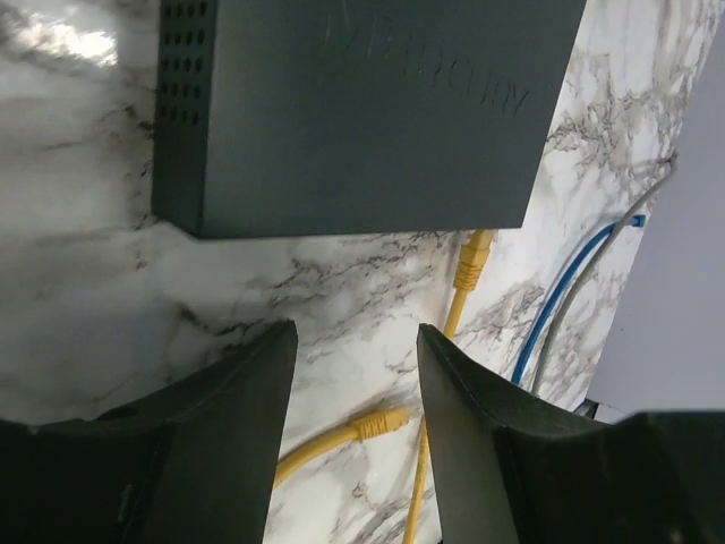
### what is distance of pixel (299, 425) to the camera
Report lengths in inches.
6.9

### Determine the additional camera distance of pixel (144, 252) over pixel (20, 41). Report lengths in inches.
1.1

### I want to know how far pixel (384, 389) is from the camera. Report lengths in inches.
8.4

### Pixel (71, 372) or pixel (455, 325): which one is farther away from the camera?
pixel (455, 325)

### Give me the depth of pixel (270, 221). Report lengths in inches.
4.0

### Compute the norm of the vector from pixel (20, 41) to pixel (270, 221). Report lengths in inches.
2.2

